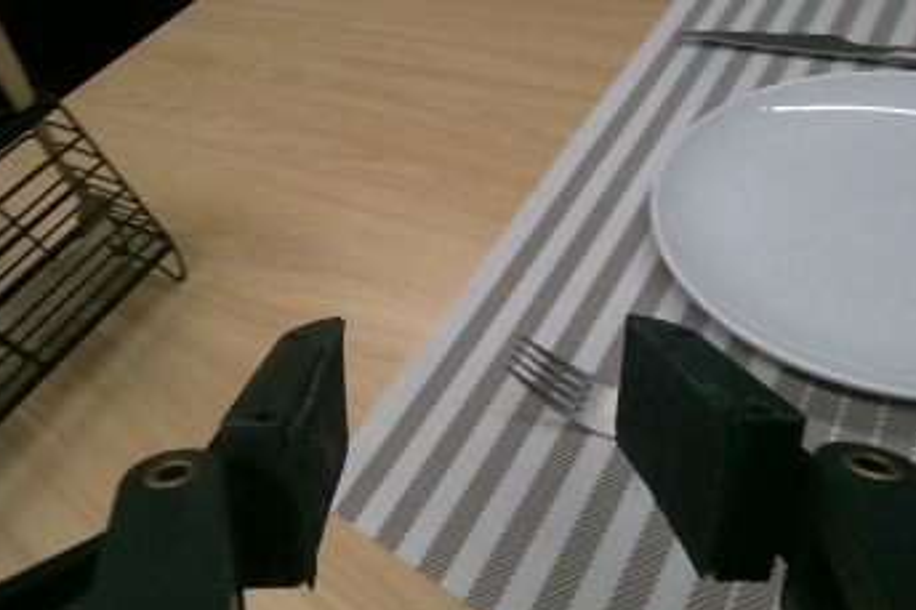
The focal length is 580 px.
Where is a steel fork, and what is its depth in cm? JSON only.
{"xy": [571, 392], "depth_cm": 25.5}
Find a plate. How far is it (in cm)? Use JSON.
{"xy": [826, 193], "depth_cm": 28.7}
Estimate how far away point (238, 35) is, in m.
0.55
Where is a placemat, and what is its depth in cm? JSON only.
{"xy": [504, 499], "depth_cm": 23.6}
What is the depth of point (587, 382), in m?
0.26
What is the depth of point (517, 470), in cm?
24.2
